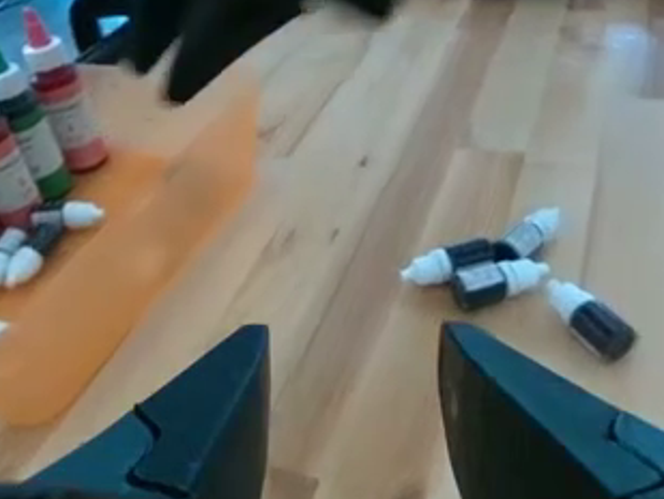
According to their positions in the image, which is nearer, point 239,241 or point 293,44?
point 239,241

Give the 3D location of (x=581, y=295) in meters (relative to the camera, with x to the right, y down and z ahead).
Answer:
(0.116, 0.021, 0.332)

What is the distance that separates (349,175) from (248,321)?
0.140 meters

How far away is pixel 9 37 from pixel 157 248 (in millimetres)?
3280

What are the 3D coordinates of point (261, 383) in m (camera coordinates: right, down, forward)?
(-0.009, 0.018, 0.091)

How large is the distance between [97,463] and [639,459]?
0.050 m

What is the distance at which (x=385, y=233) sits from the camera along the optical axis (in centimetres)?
41.1

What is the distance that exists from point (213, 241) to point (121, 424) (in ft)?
1.177

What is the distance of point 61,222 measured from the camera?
44.0 centimetres

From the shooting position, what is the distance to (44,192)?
0.471m

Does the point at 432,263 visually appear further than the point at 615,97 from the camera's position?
No

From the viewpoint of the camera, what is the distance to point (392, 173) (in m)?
0.459

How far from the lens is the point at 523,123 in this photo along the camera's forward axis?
1.592ft

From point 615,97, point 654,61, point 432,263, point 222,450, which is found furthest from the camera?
point 654,61

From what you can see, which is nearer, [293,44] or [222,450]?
[222,450]

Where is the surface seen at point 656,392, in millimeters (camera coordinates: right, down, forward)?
(137, 61, 304)

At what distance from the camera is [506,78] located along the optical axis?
0.539 meters

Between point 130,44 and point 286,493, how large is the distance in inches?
8.89

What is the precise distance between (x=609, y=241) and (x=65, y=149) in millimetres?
366

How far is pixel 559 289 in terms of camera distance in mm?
341

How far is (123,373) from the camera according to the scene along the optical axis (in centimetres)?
34.9

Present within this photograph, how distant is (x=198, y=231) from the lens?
1.376 ft

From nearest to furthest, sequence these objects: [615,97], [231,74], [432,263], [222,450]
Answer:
[222,450] < [432,263] < [615,97] < [231,74]
